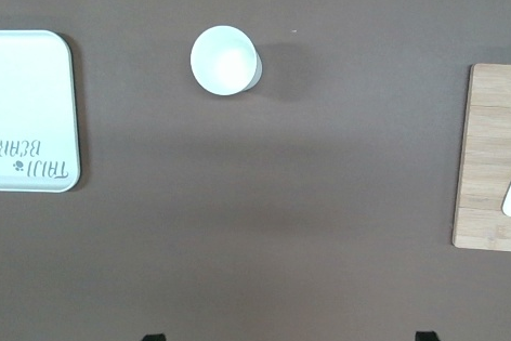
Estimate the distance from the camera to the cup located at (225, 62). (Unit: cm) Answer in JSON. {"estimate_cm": 49.7}
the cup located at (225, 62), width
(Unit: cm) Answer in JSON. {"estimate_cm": 7.7}
